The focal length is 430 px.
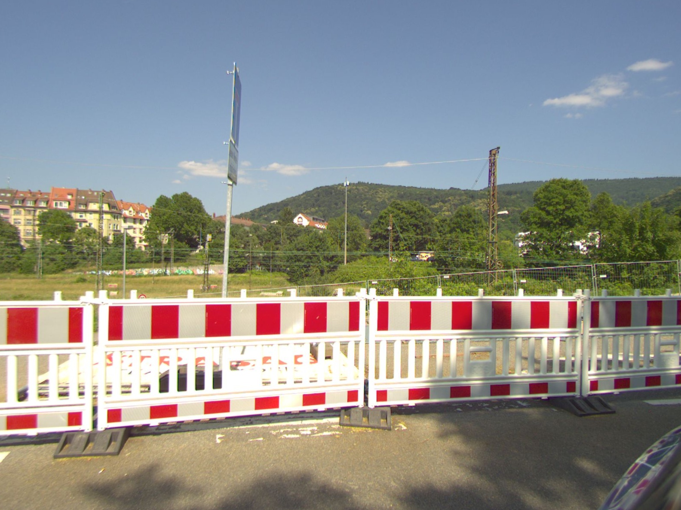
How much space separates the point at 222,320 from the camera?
81.4ft

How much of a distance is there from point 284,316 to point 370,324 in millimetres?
6728

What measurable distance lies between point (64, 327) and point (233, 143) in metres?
27.9

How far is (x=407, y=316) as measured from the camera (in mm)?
22147

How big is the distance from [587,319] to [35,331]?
30.5 m

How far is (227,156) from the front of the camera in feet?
13.0

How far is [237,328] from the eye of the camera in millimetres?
22035

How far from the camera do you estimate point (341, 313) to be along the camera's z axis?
2491 cm

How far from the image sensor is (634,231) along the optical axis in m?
25.6

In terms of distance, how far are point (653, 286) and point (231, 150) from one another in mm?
27625

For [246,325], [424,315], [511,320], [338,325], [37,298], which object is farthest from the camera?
[37,298]

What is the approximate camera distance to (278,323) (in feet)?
76.3

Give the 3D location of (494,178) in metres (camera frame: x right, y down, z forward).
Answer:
(12.33, -5.97, 35.48)

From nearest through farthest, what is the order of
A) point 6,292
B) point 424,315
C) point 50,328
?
point 424,315
point 50,328
point 6,292

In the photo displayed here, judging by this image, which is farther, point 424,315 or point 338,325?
point 424,315

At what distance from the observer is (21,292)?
60839 mm

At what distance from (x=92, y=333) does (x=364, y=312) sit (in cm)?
1673

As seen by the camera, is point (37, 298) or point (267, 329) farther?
point (37, 298)

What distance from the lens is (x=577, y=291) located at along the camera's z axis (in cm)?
2604

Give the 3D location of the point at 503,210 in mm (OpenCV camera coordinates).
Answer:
(12739, -3422, 34699)

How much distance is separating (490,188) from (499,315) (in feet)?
60.4

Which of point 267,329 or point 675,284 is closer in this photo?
point 267,329

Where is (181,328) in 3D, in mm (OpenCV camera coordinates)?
(-9297, 4134, 24229)
